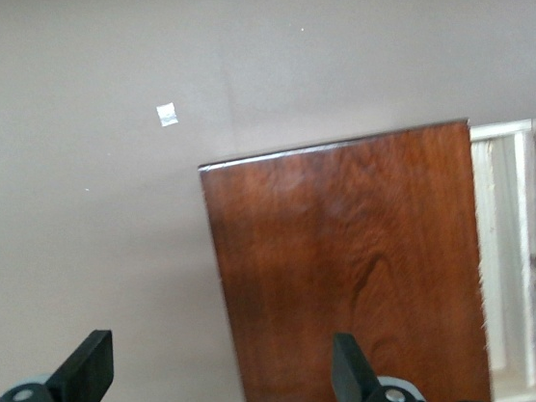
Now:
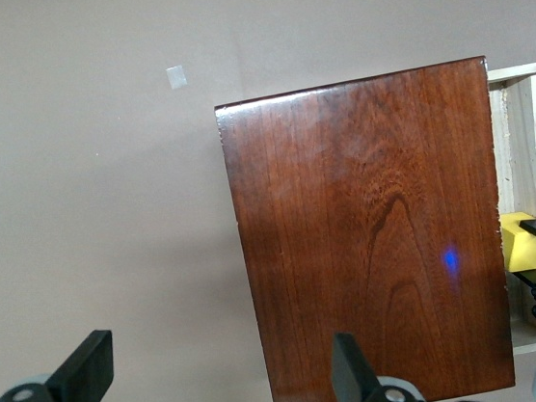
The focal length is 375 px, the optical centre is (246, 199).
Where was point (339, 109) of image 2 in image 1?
[323, 170]
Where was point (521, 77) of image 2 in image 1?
[504, 135]
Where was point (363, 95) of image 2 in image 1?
[347, 157]
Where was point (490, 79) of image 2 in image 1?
[473, 138]
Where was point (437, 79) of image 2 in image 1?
[420, 142]
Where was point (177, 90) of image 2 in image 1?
[168, 127]
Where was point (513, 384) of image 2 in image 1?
out of view
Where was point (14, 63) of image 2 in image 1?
[5, 98]
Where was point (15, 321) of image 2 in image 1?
[3, 352]
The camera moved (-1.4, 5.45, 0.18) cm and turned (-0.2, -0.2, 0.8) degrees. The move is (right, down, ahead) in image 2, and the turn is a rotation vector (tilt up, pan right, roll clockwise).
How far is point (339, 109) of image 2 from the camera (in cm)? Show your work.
Same point in image 1: (323, 170)
Lens distortion: small
With the camera's turn undone = (323, 170) rotated by (0.2, 0.2, -0.8) degrees = (324, 168)
Disparity in y = 168 - 109 = 59 px
Pixels from centre = 168 - 199 = -31 px
Depth = (focal length × move down - pixels from centre × move ahead) / disparity = (375 × 5.45 - (-31) × 0.18) / 59 = (2043.75 - (-5.58)) / 59 = 2049.33 / 59 = 34.7 cm
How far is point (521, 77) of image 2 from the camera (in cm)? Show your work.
Same point in image 1: (504, 135)
Lens distortion: small
With the camera's turn undone = (504, 135) rotated by (0.2, 0.2, -0.8) degrees = (505, 130)
Disparity in y = 130 - 77 = 53 px
Pixels from centre = 130 - 199 = -69 px
Depth = (focal length × move down - pixels from centre × move ahead) / disparity = (375 × 5.45 - (-69) × 0.18) / 53 = (2043.75 - (-12.42)) / 53 = 2056.17 / 53 = 38.8 cm
